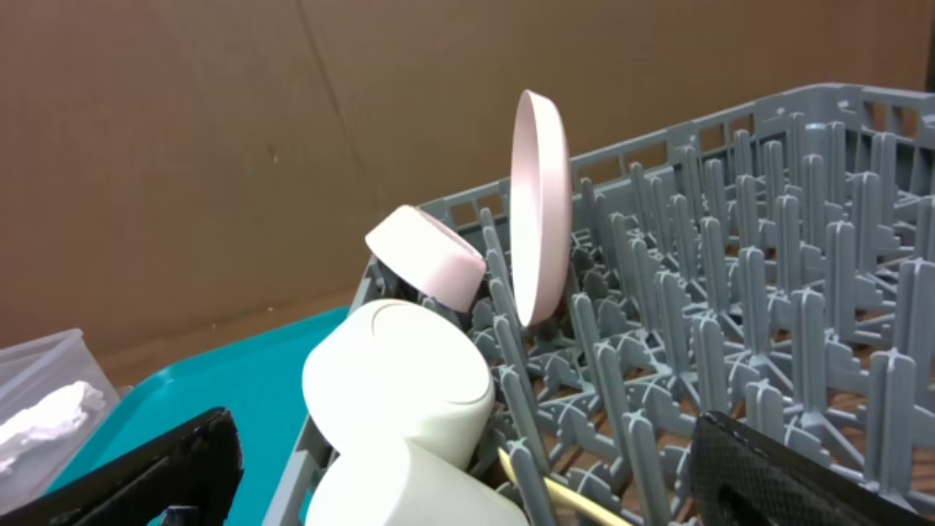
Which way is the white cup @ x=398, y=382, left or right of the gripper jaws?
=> Left.
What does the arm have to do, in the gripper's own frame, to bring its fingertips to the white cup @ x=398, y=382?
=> 3.5 cm left; 9.2 cm down; 13.0 cm forward.
